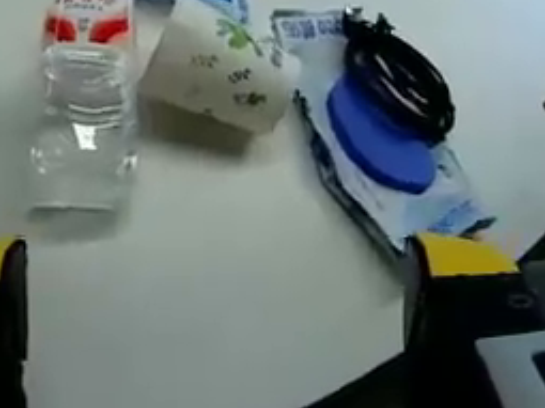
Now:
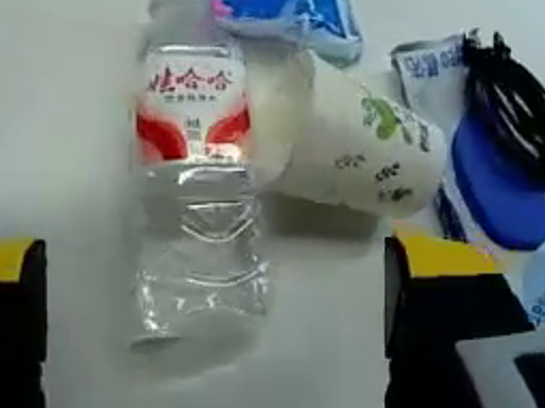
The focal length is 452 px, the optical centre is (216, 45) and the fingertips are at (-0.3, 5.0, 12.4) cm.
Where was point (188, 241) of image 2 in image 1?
[75, 125]
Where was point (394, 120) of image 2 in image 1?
[246, 38]
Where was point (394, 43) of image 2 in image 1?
[273, 9]
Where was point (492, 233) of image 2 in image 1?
[369, 170]
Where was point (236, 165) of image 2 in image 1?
[113, 53]
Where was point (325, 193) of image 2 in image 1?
[189, 92]
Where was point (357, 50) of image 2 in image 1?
[242, 16]
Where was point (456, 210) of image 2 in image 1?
[328, 145]
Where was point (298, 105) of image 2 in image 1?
[165, 22]
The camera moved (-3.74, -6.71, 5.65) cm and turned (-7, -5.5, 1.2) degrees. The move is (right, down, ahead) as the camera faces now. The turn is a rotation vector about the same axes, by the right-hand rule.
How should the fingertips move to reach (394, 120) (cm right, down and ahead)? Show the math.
Match in image 1: (246, 38)
Lens distortion: large, but it mostly cancels out here
Corrected for the turn = (246, 38) rotated by (7, 5.5, -1.2) degrees = (290, -19)
Parallax in y = -19 − 120 = -139 px
Pixels from centre = -19 − 45 = -64 px
Depth = (focal length × move down − pixels from centre × move ahead) / parallax = (452 × (-6.71) − (-64) × 5.65) / (-139) = (-3032.92 − (-361.6)) / (-139) = -2671.32 / (-139) = 19.2 cm
Right of the camera ≈ 8.1 cm
Down from the camera ≈ 3.4 cm
From the fingertips = (right, down, depth) − fingertips = (8.1, 3.4, 19.2) − (-0.3, 5.0, 12.4) = (8.4, -1.6, 6.8) cm
Would the fingertips close on that exact spot? no
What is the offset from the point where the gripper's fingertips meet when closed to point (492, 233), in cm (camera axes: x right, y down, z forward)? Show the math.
Match in image 1: (369, 170)
Lens distortion: too large to triangulate
Depth by eye ≈ 21.4 cm
Right of the camera ≈ 16.3 cm
Down from the camera ≈ 11.2 cm
From the fingertips = (right, down, depth) − fingertips = (16.3, 11.2, 21.4) − (-0.3, 5.0, 12.4) = (16.6, 6.2, 9.0) cm
Would the fingertips close on that exact spot? no
